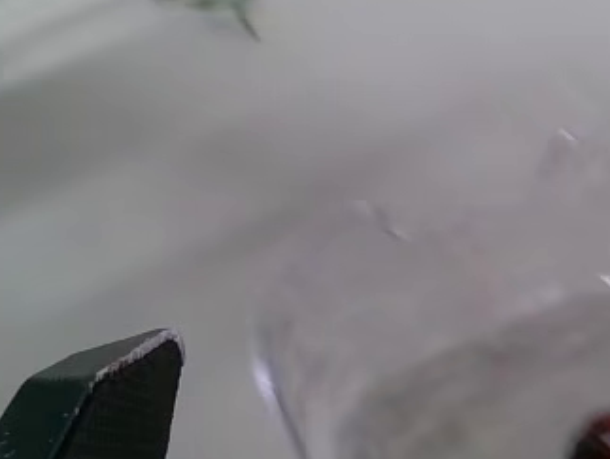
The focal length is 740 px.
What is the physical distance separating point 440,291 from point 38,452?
0.215 m

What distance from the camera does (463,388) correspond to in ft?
0.798

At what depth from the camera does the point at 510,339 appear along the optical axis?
252mm

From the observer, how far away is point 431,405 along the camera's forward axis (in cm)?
24.1

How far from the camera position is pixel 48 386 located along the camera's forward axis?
0.076m

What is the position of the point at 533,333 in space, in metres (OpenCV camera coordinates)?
(0.080, 0.036, 0.252)

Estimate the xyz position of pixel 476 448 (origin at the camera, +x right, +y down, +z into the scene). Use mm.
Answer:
(55, 70, 229)

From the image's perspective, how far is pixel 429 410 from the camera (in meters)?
0.240

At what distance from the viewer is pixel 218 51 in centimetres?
36.1

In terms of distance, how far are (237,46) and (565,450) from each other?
0.780 feet

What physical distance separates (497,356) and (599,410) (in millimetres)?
38

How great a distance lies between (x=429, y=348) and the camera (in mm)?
254

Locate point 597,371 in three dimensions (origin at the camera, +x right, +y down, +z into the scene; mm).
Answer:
(98, 47, 238)

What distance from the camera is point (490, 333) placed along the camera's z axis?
255 mm

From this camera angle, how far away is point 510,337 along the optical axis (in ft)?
0.827
